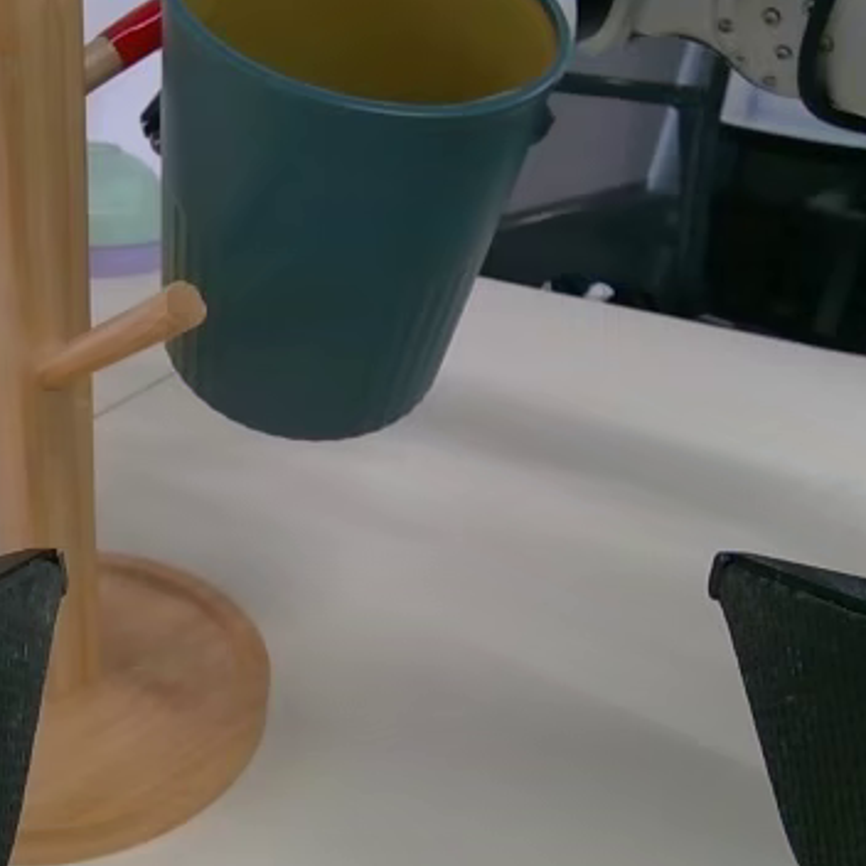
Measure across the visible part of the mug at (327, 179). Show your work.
Physical size: about 7.4 cm
Edges: (166, 179), (515, 179)
Apparent size = 515 - 166 = 349 px
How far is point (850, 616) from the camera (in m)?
0.079
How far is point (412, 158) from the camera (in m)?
0.183
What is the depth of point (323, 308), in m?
0.212
